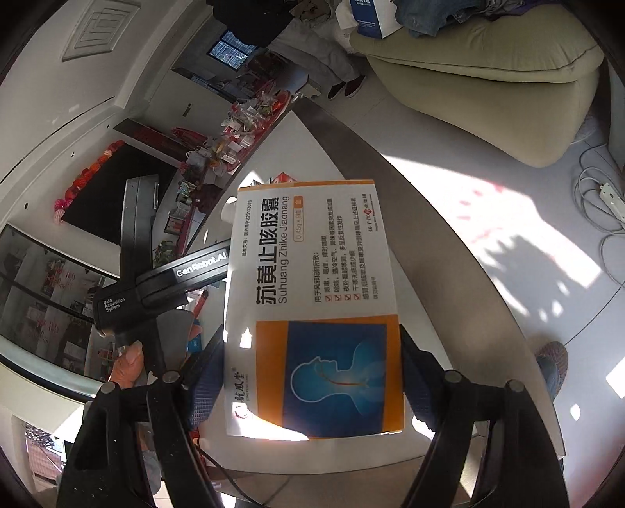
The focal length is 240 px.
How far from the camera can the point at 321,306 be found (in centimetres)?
10.9

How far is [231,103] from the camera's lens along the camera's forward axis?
4023 mm

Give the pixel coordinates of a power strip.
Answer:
(611,199)

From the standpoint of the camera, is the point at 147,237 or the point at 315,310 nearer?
the point at 315,310

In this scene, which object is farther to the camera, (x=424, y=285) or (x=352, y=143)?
(x=352, y=143)

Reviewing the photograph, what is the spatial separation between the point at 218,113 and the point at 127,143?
2.213 m

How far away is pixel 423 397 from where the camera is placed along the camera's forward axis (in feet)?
0.238

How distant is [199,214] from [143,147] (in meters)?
1.758

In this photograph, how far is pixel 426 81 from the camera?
20.69 inches

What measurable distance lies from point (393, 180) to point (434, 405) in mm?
196

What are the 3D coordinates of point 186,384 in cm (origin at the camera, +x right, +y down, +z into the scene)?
(-4.6, 4.5, 7.1)

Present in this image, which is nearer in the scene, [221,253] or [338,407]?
[338,407]

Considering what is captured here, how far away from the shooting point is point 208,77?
410.1 centimetres

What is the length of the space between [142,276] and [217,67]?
648.2cm

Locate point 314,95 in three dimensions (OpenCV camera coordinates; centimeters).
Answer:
(2.6, -158.9, 188.1)

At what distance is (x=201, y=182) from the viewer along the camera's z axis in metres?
3.063

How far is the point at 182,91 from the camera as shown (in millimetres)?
3402

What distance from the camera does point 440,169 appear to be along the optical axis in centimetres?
81.9
